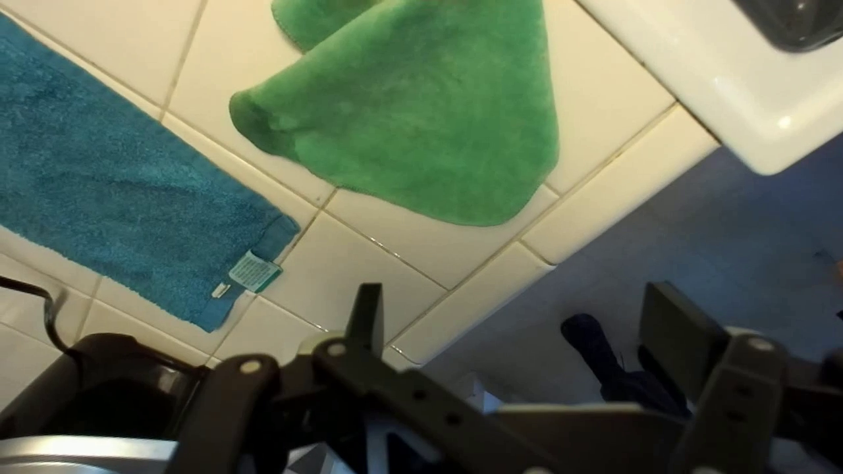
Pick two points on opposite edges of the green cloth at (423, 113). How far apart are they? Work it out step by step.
True span ≈ 18.4 cm
Opposite edges: (230, 113), (556, 113)
Span in pixels = 556 - 230 = 326 px
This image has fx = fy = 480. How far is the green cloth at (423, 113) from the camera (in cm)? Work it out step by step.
Distance from the camera = focal length × true span / span in pixels = 480 × 18.4 / 326 = 27.1 cm
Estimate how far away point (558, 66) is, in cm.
25.3
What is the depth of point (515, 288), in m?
0.35
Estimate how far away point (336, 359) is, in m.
0.11
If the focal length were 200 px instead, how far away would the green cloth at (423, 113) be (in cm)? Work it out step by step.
Distance from the camera = focal length × true span / span in pixels = 200 × 18.4 / 326 = 11.3 cm
